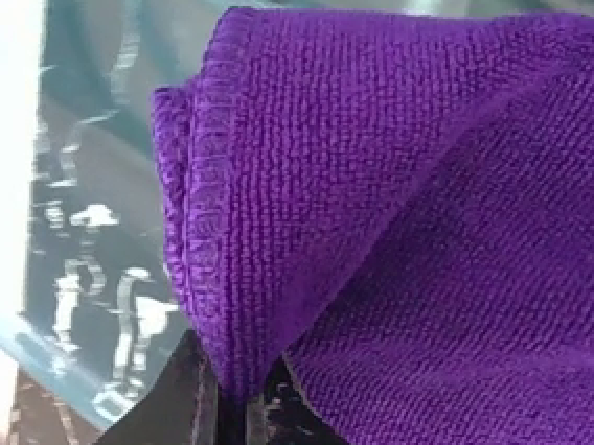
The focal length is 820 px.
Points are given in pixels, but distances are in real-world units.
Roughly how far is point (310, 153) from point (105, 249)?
24.5cm

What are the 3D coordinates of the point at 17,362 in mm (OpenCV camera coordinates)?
(-145, 73, 412)

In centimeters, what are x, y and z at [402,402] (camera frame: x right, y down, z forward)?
(1.7, 2.9, 13.4)

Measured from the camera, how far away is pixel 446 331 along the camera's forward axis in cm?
13.8

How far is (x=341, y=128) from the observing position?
122mm

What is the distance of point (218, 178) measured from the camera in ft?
0.378

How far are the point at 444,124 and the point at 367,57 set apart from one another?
0.016 meters

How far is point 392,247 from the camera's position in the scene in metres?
0.138

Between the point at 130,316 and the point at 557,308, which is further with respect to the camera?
the point at 130,316

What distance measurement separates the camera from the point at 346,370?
5.29 inches

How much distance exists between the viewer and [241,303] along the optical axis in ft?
0.370

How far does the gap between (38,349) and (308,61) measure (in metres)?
0.314

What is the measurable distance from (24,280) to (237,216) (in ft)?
0.977

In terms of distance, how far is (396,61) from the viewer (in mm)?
130

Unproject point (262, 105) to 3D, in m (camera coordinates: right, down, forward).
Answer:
(-0.005, -0.017, 0.121)

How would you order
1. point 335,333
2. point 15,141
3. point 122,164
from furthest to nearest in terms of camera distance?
point 15,141, point 122,164, point 335,333

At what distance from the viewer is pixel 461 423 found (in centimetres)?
13.3

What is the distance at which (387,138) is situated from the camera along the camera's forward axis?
12.4 centimetres

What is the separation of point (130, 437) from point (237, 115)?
5.0cm

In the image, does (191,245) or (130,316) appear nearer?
(191,245)

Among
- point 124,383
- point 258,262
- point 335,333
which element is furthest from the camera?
point 124,383

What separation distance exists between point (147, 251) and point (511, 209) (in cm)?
22.0

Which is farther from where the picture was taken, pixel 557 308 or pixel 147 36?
pixel 147 36
